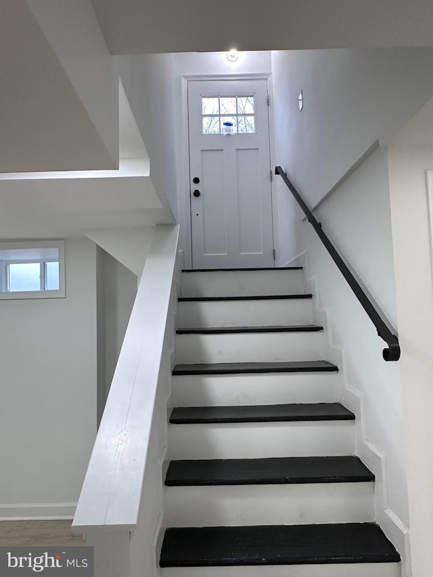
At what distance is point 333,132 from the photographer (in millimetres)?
2127

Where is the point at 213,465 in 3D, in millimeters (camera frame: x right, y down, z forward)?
(-14, 808, 1805)

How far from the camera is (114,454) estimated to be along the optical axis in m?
1.27

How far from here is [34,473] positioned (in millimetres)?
3160

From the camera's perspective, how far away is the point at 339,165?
204cm

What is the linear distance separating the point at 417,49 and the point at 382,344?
1068mm

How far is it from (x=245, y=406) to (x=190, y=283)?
117 cm

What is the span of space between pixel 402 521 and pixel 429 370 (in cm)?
58

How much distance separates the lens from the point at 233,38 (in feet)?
3.06

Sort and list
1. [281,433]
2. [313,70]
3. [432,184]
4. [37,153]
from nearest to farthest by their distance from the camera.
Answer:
1. [37,153]
2. [432,184]
3. [281,433]
4. [313,70]

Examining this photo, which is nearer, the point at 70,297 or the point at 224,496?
the point at 224,496

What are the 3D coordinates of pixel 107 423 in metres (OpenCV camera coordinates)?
(-0.38, 0.47, 1.39)

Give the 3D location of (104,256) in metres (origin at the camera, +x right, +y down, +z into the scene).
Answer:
(-0.97, -0.28, 3.45)

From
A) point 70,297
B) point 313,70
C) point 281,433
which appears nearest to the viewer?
point 281,433

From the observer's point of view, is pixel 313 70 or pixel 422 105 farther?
pixel 313 70

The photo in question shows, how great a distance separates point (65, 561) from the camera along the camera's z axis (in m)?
1.25

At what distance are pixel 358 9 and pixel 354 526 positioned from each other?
1794mm

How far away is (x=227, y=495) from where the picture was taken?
168 centimetres

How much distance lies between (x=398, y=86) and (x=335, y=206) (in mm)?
881

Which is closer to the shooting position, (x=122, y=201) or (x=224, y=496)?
(x=224, y=496)

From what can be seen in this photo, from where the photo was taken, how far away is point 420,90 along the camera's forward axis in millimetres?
1218

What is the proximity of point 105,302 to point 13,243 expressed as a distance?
2.89 ft

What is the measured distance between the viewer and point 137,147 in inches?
69.8
